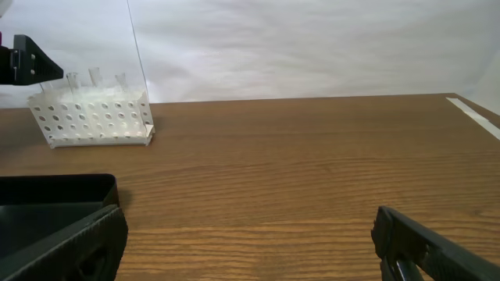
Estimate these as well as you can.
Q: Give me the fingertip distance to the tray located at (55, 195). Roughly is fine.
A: 14 inches
